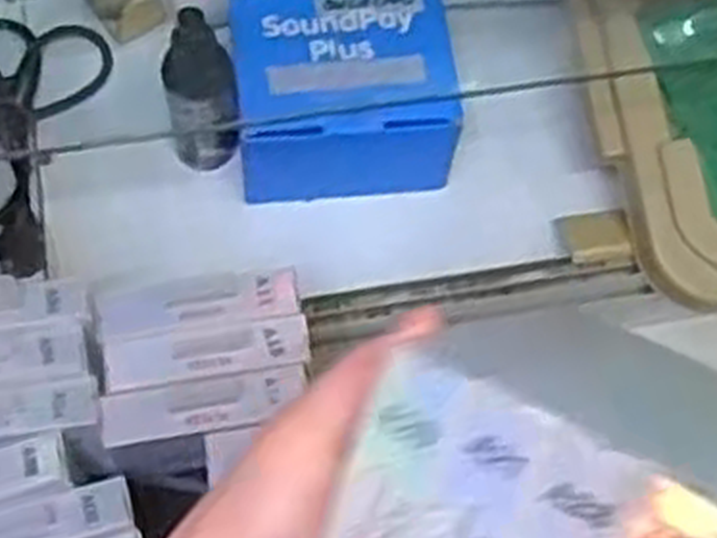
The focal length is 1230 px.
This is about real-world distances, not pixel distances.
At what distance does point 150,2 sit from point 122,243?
16.5 centimetres

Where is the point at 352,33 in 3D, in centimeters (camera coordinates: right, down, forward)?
(-0.3, -14.1, 72.7)

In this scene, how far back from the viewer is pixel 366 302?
2.443ft

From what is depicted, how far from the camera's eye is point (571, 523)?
0.332 metres

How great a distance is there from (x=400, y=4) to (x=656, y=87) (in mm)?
164

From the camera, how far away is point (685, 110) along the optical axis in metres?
0.744

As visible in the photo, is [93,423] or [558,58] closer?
[93,423]

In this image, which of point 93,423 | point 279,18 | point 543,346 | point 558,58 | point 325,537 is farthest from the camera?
point 558,58

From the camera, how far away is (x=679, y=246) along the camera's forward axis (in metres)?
0.734

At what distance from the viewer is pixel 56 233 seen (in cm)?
76.9

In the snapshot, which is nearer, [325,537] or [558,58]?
[325,537]

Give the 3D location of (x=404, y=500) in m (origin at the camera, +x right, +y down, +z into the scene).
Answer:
(0.013, 0.065, 0.349)

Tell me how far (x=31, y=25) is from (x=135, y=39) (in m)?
0.075

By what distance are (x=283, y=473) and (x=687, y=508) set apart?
0.357 feet

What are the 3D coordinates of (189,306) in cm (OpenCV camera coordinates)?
(-8.5, 1.9, 61.7)

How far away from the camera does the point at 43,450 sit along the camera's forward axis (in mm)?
594

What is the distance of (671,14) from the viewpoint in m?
0.743

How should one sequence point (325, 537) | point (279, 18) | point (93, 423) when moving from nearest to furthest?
point (325, 537) → point (93, 423) → point (279, 18)

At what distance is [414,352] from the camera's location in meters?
0.347

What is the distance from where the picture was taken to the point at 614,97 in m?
0.748

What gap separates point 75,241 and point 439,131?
0.240 m

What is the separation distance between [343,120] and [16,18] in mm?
266
